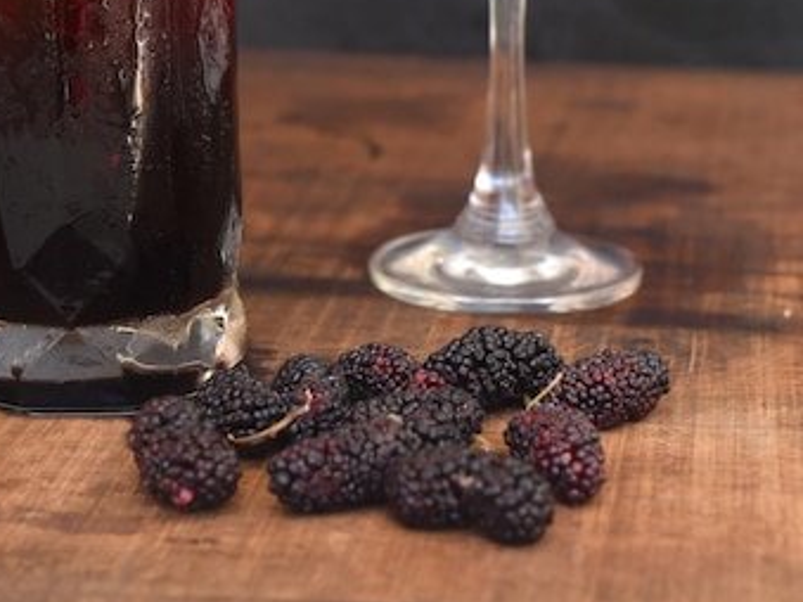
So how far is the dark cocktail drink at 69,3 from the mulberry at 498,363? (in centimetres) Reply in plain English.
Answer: The real-world distance between the dark cocktail drink at 69,3 and the mulberry at 498,363 is approximately 10.0 cm.
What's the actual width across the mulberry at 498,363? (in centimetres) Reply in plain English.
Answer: The mulberry at 498,363 has a width of 1.5 cm.
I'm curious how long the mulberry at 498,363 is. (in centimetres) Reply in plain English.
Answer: The real-world length of the mulberry at 498,363 comes to approximately 2.4 cm.
